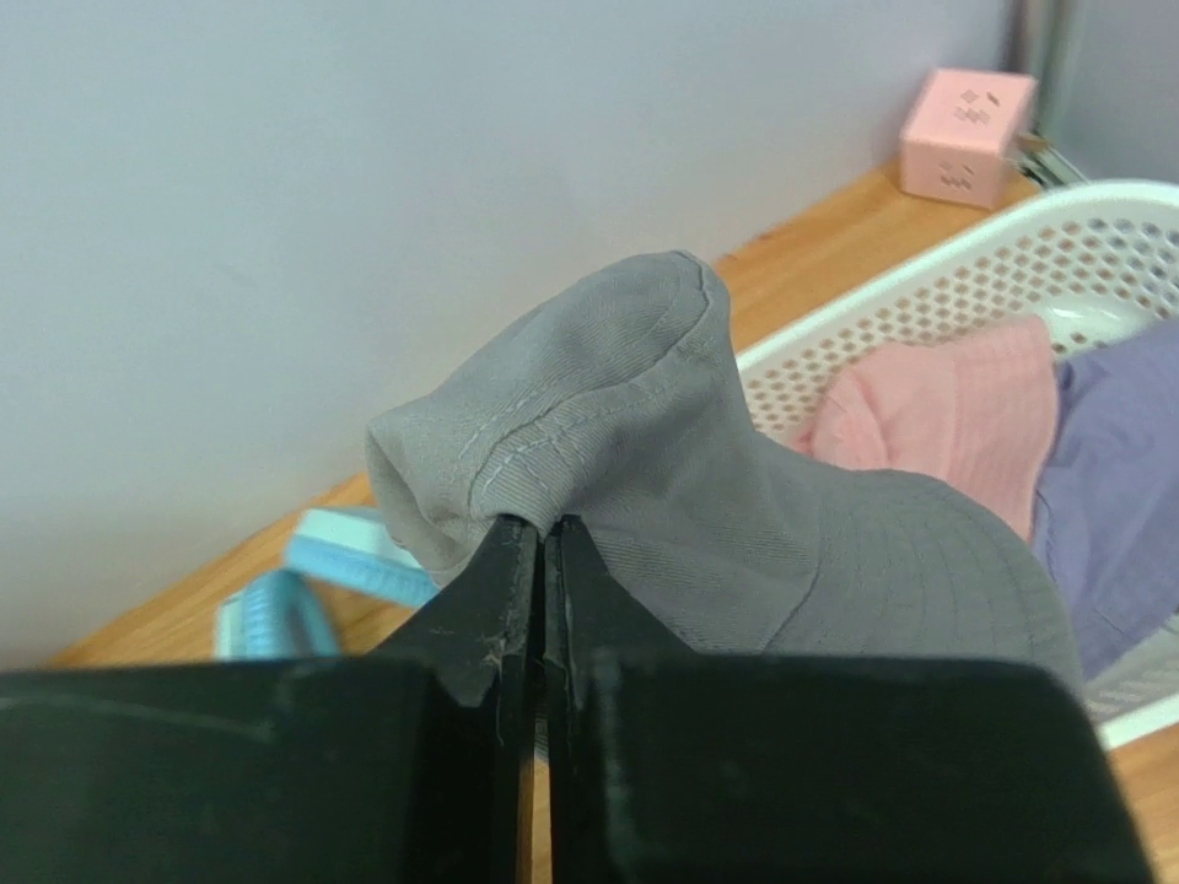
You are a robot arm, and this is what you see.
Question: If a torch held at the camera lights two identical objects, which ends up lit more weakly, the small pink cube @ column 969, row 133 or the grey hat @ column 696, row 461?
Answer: The small pink cube

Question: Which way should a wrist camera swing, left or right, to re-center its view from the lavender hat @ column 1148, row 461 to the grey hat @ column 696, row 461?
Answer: Left

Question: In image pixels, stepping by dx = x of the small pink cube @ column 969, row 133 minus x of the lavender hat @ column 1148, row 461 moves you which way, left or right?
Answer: Left

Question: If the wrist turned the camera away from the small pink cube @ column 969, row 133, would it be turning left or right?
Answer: Left

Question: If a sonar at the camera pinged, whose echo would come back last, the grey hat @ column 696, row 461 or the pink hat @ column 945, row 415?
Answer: The pink hat

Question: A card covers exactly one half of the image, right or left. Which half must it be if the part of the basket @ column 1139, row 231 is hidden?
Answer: Right

